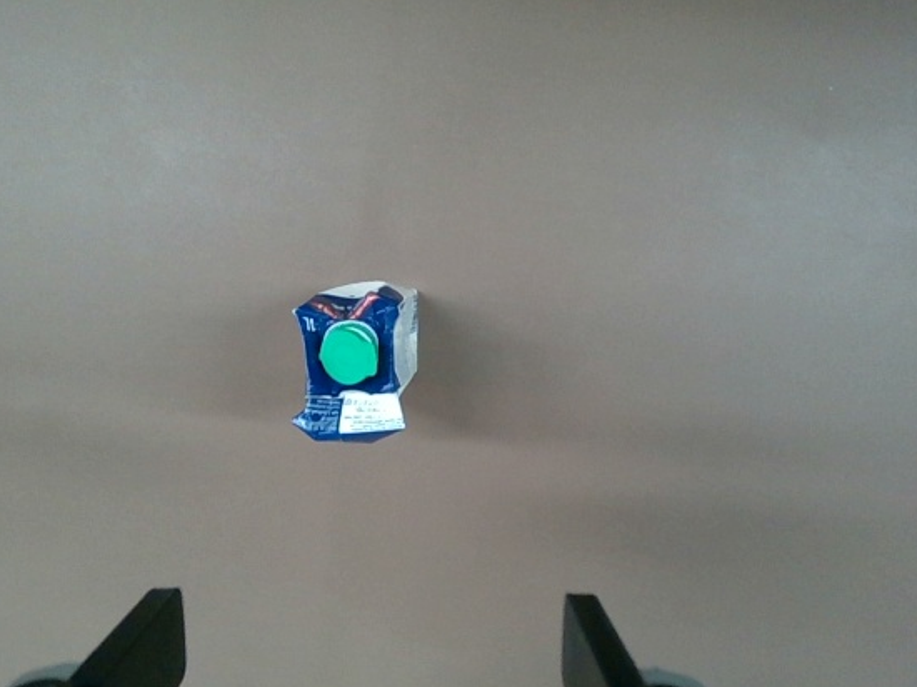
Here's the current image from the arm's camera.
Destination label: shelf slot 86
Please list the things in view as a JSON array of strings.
["blue and white carton with a green cap", "left gripper finger", "right gripper finger", "plain greyish-beige surface"]
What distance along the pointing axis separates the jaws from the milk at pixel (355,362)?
190 mm.
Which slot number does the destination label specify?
The destination label specifies slot 86.
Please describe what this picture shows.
The picture shows a blue and white carton with a green cap on a plain greyish-beige surface, with two dark gripper fingers at the bottom edge.
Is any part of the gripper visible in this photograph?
Yes, parts of the gripper are visible along the bottom edge.
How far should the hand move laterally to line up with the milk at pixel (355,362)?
Left 23 mm.
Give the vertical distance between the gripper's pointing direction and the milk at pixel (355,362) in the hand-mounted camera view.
Up 44 mm.
